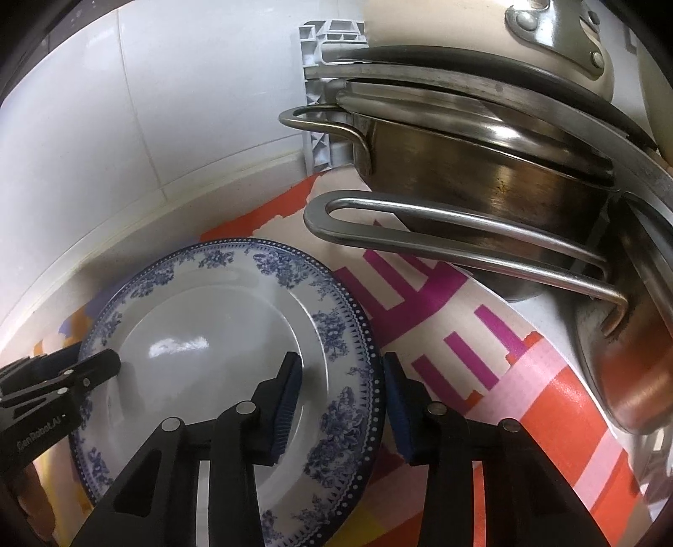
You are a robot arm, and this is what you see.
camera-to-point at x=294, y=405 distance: 94 mm
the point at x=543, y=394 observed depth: 100 mm
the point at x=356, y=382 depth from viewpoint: 110 mm
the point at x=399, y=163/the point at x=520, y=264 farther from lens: the point at x=399, y=163
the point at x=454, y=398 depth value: 113 mm
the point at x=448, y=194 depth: 109 mm
